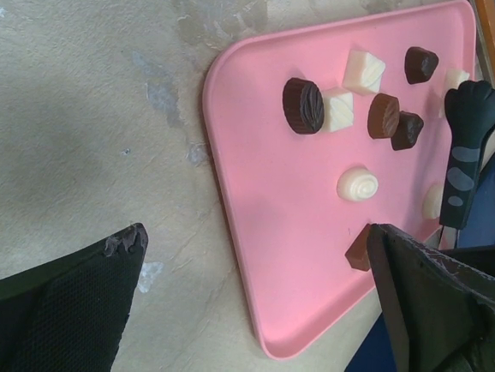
Operator: Distance the end effector must still advance to draw level with the pink tray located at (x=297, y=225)? Round it. Reply in plain English.
Robot: About 0.06 m, forward only.
Operator: So is the pink tray left of the fingers, or right of them? Reply in plain English.
Robot: My answer: right.
